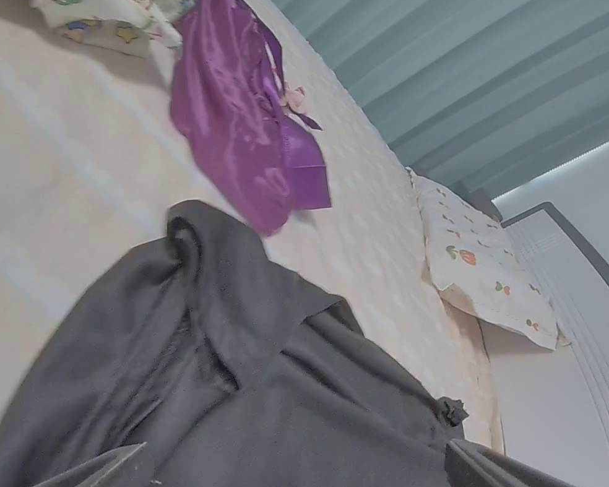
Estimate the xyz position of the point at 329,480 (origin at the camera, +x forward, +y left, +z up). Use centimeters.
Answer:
(18.8, -1.9, -16.6)

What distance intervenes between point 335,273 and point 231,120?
187 mm

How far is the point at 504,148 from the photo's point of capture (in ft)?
4.640

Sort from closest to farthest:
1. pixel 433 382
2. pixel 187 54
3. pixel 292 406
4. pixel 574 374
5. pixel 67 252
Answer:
pixel 67 252
pixel 292 406
pixel 187 54
pixel 433 382
pixel 574 374

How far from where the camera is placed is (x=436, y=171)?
157.2 centimetres

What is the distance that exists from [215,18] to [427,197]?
2.746ft

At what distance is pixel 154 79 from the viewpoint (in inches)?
10.52

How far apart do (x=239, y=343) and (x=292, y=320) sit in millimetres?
58

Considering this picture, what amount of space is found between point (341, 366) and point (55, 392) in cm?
21.6

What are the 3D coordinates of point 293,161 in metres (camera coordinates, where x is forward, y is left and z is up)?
(0.303, 0.011, 0.078)

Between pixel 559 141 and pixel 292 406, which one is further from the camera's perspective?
pixel 559 141

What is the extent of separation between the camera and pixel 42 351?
0.345 feet

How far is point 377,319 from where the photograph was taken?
37.6 centimetres

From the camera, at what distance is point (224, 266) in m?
0.189

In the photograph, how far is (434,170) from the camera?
1570 mm

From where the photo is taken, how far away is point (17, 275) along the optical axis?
0.114 meters

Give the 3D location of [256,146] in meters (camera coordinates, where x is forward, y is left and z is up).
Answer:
(0.267, 0.040, 0.082)

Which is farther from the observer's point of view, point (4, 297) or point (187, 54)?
point (187, 54)

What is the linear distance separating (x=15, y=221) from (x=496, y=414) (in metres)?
0.855

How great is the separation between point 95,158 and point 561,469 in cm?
82.9

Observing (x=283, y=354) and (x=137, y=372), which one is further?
(x=283, y=354)

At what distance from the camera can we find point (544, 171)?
136.9 centimetres

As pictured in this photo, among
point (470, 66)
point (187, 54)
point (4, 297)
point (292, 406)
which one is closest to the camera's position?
point (4, 297)
